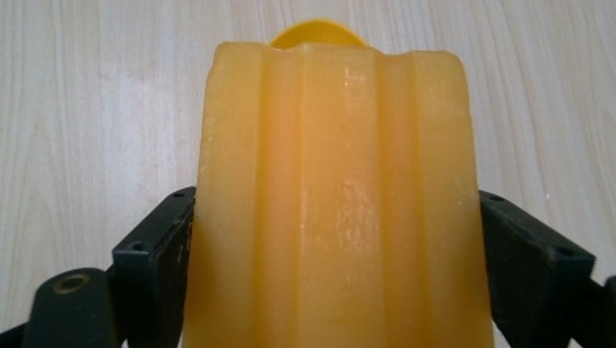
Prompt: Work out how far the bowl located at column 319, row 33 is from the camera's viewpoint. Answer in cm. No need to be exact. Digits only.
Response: 16

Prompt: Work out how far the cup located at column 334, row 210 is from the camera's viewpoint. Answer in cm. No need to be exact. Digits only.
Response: 8

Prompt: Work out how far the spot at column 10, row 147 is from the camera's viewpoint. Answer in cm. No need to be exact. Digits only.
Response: 19

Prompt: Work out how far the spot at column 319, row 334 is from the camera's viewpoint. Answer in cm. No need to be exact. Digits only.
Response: 7

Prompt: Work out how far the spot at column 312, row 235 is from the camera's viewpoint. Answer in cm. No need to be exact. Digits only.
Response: 8

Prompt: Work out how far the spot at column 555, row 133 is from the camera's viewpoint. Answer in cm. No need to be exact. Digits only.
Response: 22

